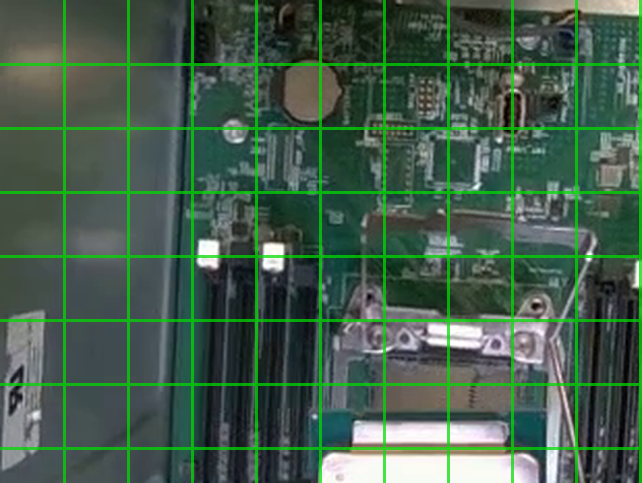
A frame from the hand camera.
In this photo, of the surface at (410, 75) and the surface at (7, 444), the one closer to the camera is the surface at (7, 444).
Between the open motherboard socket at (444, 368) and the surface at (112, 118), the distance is 5 inches.
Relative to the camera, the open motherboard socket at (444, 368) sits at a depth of 10 inches.
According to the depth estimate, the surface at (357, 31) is 11 inches from the camera.
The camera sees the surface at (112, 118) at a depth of 8 inches.
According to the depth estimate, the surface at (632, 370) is 10 inches from the camera.
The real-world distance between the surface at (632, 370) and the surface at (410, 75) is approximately 5 inches.
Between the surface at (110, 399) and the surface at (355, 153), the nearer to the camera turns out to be the surface at (110, 399).
